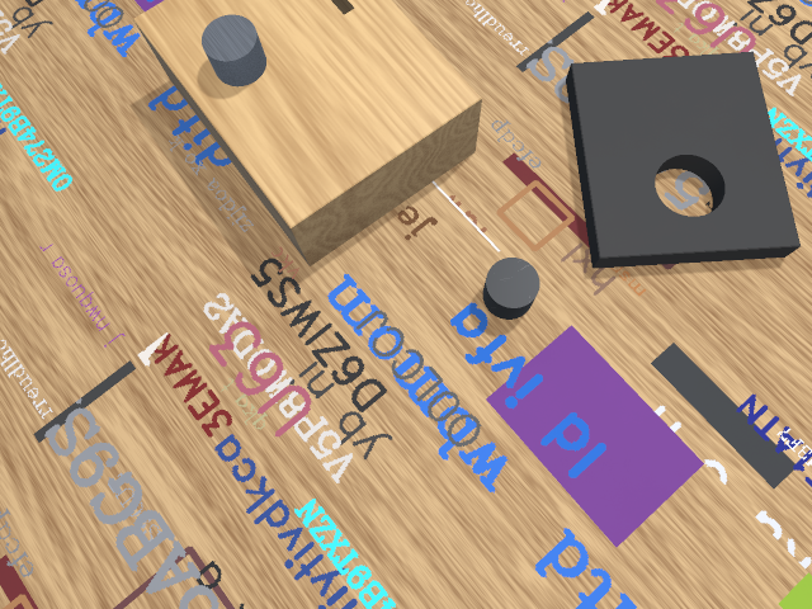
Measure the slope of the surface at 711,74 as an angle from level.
0°
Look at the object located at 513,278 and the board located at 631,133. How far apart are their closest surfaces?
32 millimeters
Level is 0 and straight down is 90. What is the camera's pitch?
73°
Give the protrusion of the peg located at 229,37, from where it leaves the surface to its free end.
18 millimeters
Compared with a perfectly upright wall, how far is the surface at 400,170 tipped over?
0°
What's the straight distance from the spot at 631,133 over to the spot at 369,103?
135 millimeters
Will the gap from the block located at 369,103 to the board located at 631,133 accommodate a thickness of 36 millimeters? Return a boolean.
True
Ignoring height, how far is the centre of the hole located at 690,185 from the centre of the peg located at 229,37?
224 millimeters
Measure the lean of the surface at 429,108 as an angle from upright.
90°
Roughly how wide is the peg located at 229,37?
25 millimeters
